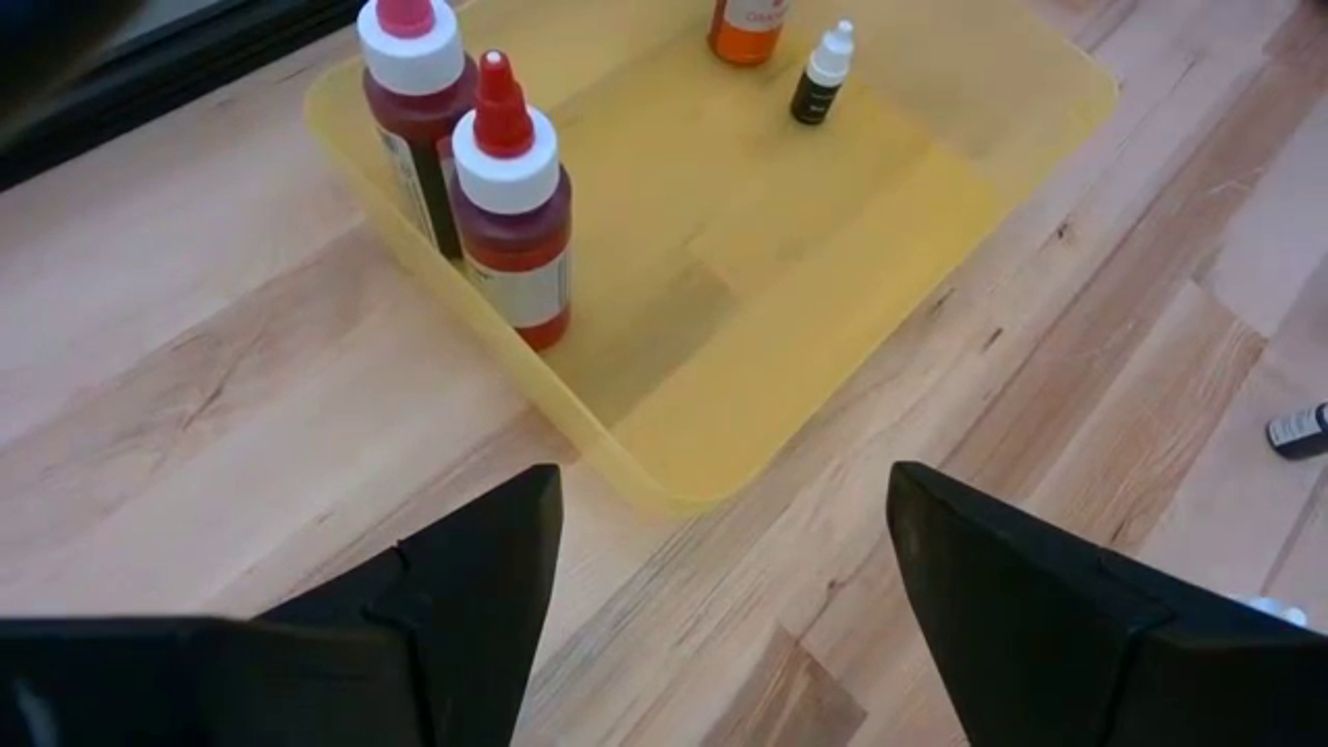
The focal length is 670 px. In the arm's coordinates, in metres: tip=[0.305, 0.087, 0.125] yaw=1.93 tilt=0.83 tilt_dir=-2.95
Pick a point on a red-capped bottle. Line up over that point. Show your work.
Red-capped bottle: pixel (513, 185)
Where the gripper would land: (631, 611)
Error right in the picture ~ -0.044 m
Error up in the picture ~ 0.087 m
Picture right, in the arm's axes = (cos(yaw), sin(yaw)) = (cos(1.93), sin(1.93)) = (-0.352, 0.936)
Picture up, in the arm's axes = (-sin(yaw), cos(yaw)) = (-0.936, -0.352)
Move = error right * picture right + error up * picture up = -0.044 * (-0.352, 0.936) + 0.087 * (-0.936, -0.352) = (-0.066, -0.072) m
Target = tip + move = (0.305, 0.087) + (-0.066, -0.072) = (0.239, 0.015) m
Length of the move = sqrt((-0.066)**2 + (-0.072)**2) = 0.098 m
Lined up before moving (within 0.02 m)? 0.098 >= 0.02, so no
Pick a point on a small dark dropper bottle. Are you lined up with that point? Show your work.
Small dark dropper bottle: pixel (826, 65)
Where the gripper would land: (631, 611)
Error right in the picture ~ 0.075 m
Error up in the picture ~ 0.225 m
Picture right, in the arm's axes = (cos(yaw), sin(yaw)) = (cos(1.93), sin(1.93)) = (-0.352, 0.936)
Picture up, in the arm's axes = (-sin(yaw), cos(yaw)) = (-0.936, -0.352)
Move = error right * picture right + error up * picture up = 0.075 * (-0.352, 0.936) + 0.225 * (-0.936, -0.352) = (-0.237, -0.009) m
Target = tip + move = (0.305, 0.087) + (-0.237, -0.009) = (0.068, 0.078) m
Length of the move = sqrt((-0.237)**2 + (-0.009)**2) = 0.237 m
Lined up (within 0.02 m)? 0.237 >= 0.02, so no
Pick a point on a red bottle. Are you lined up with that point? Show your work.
Red bottle: pixel (422, 75)
Where the gripper would land: (631, 611)
Error right in the picture ~ -0.074 m
Error up in the picture ~ 0.127 m
Picture right, in the arm's axes = (cos(yaw), sin(yaw)) = (cos(1.93), sin(1.93)) = (-0.352, 0.936)
Picture up, in the arm's axes = (-sin(yaw), cos(yaw)) = (-0.936, -0.352)
Move = error right * picture right + error up * picture up = -0.074 * (-0.352, 0.936) + 0.127 * (-0.936, -0.352) = (-0.093, -0.114) m
Target = tip + move = (0.305, 0.087) + (-0.093, -0.114) = (0.212, -0.027) m
Length of the move = sqrt((-0.093)**2 + (-0.114)**2) = 0.147 m
Lined up (within 0.02 m)? 0.147 >= 0.02, so no
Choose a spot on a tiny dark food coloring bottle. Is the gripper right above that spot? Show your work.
Tiny dark food coloring bottle: pixel (1293, 428)
Where the gripper would land: (631, 611)
Error right in the picture ~ 0.278 m
Error up in the picture ~ 0.076 m
Picture right, in the arm's axes = (cos(yaw), sin(yaw)) = (cos(1.93), sin(1.93)) = (-0.352, 0.936)
Picture up, in the arm's axes = (-sin(yaw), cos(yaw)) = (-0.936, -0.352)
Move = error right * picture right + error up * picture up = 0.278 * (-0.352, 0.936) + 0.076 * (-0.936, -0.352) = (-0.169, 0.233) m
Target = tip + move = (0.305, 0.087) + (-0.169, 0.233) = (0.136, 0.320) m
Length of the move = sqrt((-0.169)**2 + 0.233**2) = 0.288 m
Lined up (within 0.02 m)? 0.288 >= 0.02, so no
